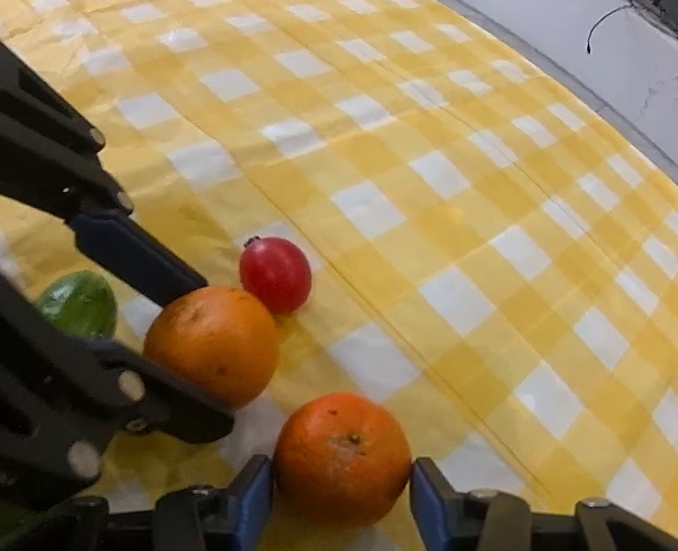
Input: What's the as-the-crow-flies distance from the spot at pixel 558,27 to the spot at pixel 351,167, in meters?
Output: ~1.463 m
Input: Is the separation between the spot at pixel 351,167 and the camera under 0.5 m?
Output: yes
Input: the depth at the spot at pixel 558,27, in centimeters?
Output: ~135.4 cm
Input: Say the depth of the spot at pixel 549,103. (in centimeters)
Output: ~37.5 cm
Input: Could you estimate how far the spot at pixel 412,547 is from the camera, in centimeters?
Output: ~16.0 cm
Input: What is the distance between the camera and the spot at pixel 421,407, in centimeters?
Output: ~19.4 cm
